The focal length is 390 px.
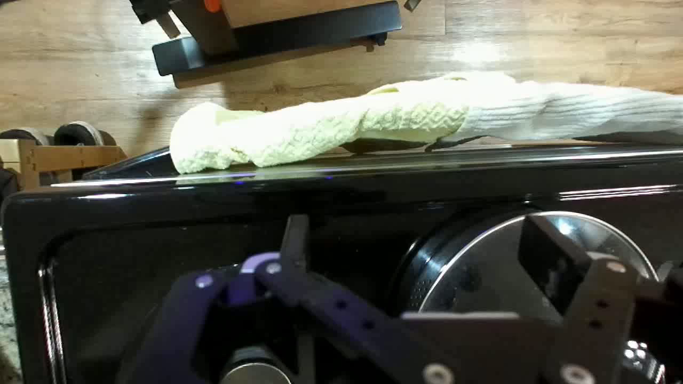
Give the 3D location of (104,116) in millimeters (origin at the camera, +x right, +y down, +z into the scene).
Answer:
(-691, -224, 1135)

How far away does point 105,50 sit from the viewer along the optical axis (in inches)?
44.02

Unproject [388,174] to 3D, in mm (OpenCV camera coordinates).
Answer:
(30, -13, 260)

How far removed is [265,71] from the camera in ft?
3.925

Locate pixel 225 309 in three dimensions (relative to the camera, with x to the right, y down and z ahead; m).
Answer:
(-0.032, 0.032, 0.108)

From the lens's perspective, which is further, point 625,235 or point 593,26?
point 593,26

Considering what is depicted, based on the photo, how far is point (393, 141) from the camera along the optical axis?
0.350 meters

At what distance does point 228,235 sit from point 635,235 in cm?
31.9

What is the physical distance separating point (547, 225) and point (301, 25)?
108.9 cm

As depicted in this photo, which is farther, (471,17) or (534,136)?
(471,17)

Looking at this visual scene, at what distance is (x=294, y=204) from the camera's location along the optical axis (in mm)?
254

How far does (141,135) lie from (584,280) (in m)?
1.253

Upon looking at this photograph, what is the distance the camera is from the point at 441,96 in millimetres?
334

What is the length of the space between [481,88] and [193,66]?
0.954 metres

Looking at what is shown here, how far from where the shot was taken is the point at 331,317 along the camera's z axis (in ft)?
0.287

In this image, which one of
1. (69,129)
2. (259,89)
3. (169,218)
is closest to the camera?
(169,218)

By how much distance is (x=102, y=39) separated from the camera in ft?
3.653

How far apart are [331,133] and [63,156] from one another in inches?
28.03

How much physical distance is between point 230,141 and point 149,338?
0.723 feet

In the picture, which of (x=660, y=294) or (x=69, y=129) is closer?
(x=660, y=294)

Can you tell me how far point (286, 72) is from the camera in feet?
3.964

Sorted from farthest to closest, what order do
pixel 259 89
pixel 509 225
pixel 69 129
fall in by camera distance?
1. pixel 259 89
2. pixel 69 129
3. pixel 509 225

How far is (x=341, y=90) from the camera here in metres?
1.245
